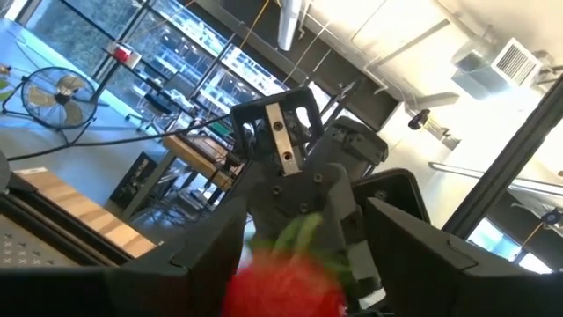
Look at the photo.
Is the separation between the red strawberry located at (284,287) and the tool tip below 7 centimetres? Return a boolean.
true
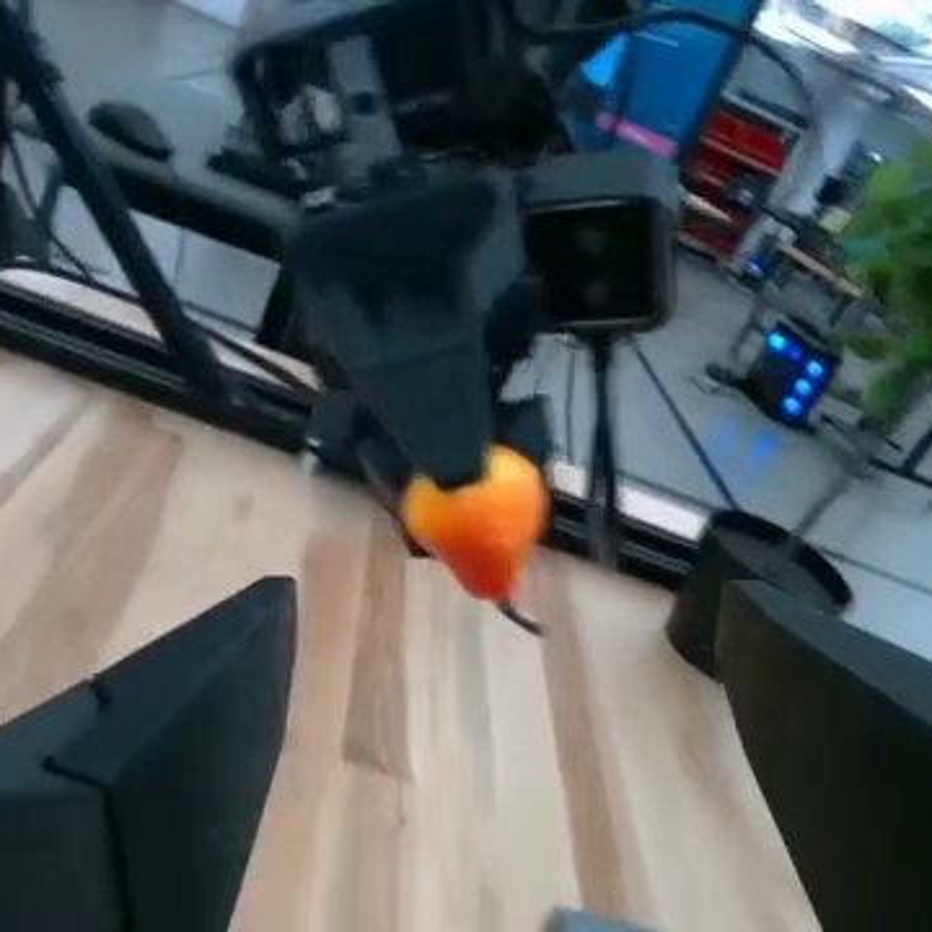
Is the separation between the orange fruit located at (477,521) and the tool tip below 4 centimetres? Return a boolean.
false
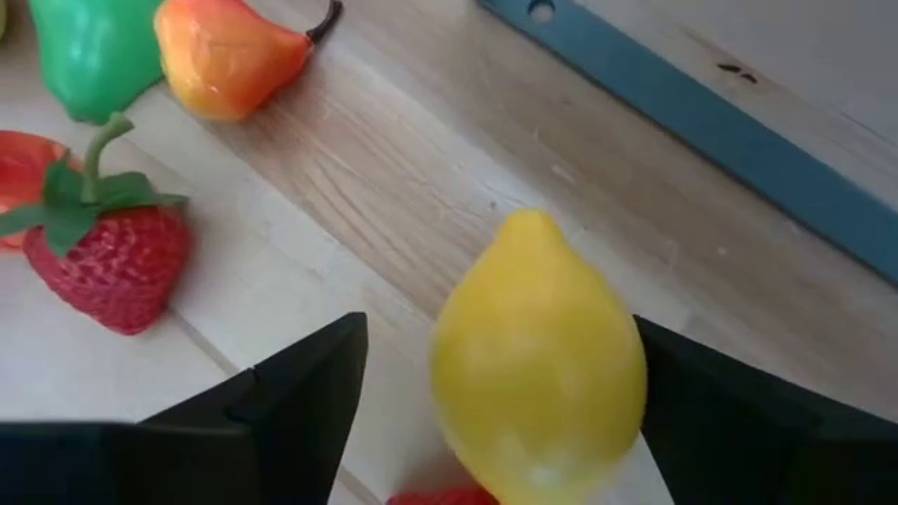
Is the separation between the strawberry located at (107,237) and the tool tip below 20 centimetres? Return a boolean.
true
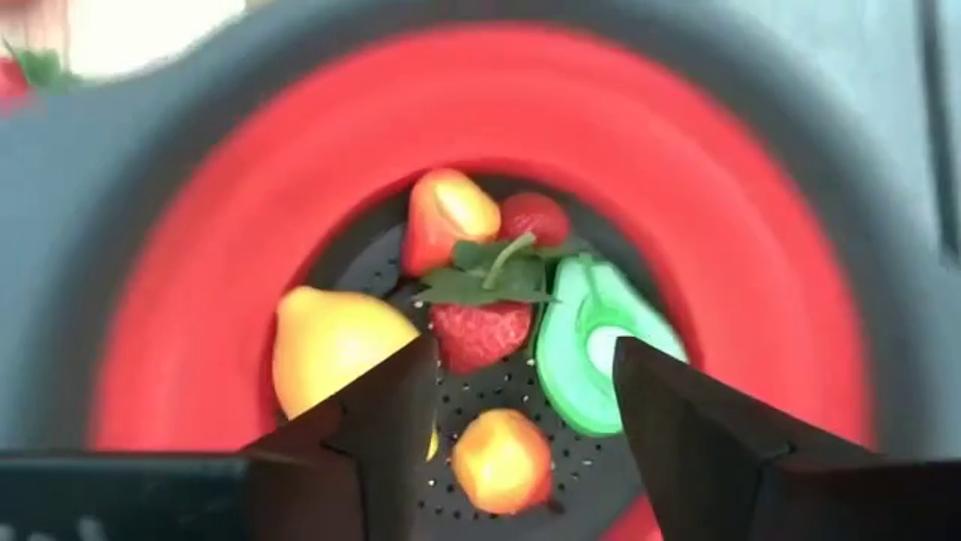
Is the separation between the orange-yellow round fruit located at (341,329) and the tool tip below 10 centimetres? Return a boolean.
true
